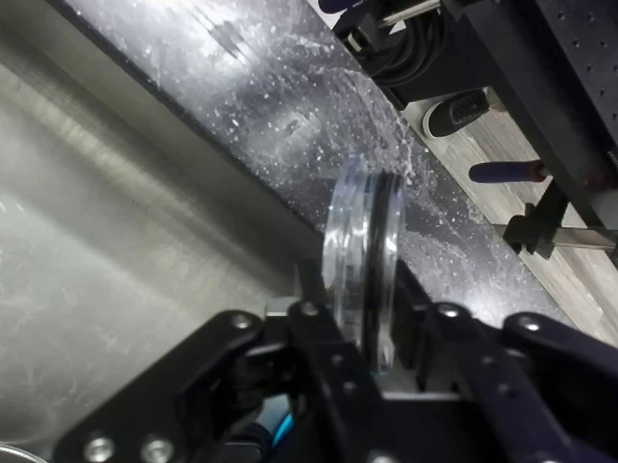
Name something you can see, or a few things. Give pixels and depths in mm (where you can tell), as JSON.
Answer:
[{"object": "counter", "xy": [270, 128], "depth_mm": 233}, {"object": "steel sink", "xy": [18, 258], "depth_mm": 291}, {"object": "shoe", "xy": [457, 114]}, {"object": "lid", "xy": [362, 238], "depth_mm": 153}, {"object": "wood-look floor", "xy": [492, 141], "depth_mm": 1496}]

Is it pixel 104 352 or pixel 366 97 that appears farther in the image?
pixel 104 352

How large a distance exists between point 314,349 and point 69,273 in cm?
26.3

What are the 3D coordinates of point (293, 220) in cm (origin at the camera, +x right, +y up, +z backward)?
(-0.9, 0.6, -25.9)

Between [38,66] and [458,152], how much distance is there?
1304 mm

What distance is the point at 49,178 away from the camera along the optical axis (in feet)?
0.948

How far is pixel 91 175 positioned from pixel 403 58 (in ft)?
0.843

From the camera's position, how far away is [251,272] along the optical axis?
37.8 centimetres

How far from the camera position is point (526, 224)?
48.9cm

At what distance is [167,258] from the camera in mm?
343

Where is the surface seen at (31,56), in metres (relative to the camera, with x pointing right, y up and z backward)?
(-0.160, 0.101, -0.261)

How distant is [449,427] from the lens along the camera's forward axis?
0.090 metres

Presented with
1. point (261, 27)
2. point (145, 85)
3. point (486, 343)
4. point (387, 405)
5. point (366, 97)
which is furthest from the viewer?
point (366, 97)

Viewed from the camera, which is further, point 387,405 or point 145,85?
point 145,85

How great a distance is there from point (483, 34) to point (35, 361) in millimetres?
372

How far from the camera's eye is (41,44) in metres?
0.244

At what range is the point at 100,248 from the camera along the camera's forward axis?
31.6 cm

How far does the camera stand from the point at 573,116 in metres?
0.386
